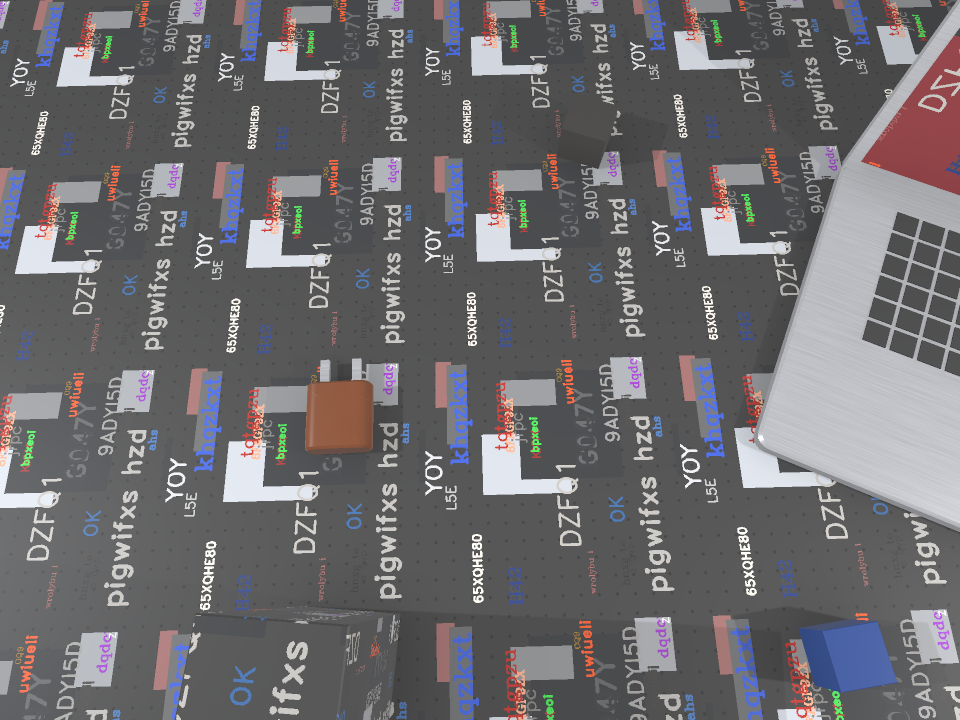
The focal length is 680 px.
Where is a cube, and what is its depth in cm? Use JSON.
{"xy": [586, 130], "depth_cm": 50.5}
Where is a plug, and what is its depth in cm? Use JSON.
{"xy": [339, 413], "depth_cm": 44.9}
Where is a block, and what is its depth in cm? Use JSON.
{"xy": [847, 655], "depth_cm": 38.7}
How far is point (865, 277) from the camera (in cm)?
48.8
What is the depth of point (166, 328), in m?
0.49
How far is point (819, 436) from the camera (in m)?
0.45
